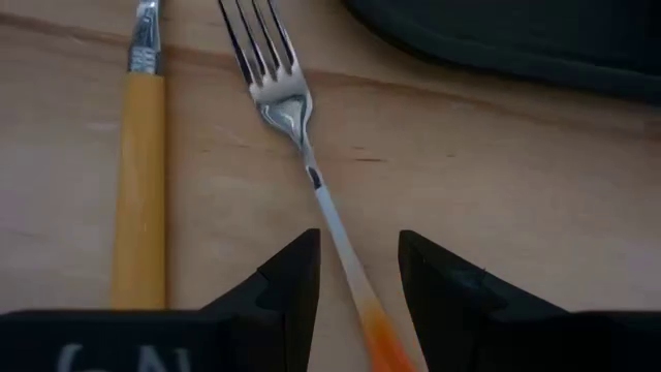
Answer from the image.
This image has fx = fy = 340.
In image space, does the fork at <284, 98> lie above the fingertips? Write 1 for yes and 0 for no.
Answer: 1
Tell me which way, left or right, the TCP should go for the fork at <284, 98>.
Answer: left
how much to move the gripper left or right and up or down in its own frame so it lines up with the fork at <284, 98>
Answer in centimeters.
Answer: left: 2.8 centimeters, up: 4.5 centimeters
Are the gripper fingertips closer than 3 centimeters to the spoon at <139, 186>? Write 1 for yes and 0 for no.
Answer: 0
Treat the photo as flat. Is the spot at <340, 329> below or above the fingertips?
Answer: below
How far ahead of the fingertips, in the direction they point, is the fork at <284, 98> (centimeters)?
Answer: 2.9 centimeters
